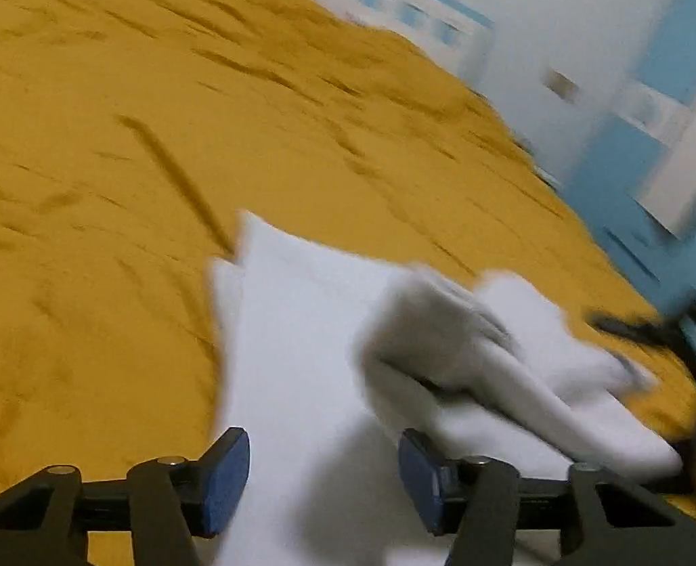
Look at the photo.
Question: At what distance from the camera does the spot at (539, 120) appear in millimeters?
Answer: It's roughly 1976 mm from the lens.

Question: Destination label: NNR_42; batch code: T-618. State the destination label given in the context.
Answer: The destination label is NNR_42.

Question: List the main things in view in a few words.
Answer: White cloth, mustard-yellow fabric, black gripper fingers

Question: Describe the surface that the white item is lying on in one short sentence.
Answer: It is lying on a wrinkled, mustard-yellow fabric cover.

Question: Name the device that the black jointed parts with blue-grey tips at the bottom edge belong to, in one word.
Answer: Gripper

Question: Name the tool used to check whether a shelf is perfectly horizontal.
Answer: A spirit level

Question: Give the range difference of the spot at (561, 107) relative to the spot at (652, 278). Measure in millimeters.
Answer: It's 343 mm deeper.

